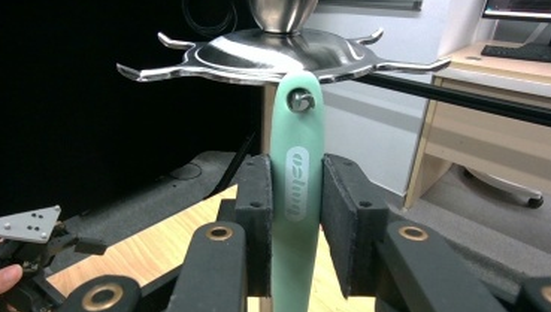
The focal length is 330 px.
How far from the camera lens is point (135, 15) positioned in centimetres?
133.3

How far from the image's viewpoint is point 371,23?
144.7cm

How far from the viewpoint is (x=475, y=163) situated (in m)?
1.350

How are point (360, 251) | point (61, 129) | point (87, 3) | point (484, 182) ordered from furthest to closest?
point (484, 182)
point (61, 129)
point (87, 3)
point (360, 251)

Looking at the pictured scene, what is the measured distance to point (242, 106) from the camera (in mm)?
1984

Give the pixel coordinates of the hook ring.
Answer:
(281, 52)

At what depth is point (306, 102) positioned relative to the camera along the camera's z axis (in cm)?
9.6

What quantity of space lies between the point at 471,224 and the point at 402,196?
12.70 inches

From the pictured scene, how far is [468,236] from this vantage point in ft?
4.744

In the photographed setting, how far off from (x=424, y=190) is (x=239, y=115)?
3.706 ft

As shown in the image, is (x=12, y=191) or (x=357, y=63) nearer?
(x=357, y=63)

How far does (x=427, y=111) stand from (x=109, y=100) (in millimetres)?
1362

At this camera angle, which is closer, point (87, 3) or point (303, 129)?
point (303, 129)

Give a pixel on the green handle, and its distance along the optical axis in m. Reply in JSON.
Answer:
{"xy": [296, 132], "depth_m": 0.096}

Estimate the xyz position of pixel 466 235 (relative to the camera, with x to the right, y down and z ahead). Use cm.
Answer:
(85.6, 35.5, 145.9)

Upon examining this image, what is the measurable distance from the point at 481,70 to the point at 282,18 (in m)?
1.336

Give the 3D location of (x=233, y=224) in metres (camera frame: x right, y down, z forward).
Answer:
(-0.009, 0.015, 0.072)

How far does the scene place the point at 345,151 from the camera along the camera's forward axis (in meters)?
1.774

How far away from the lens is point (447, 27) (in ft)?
4.157
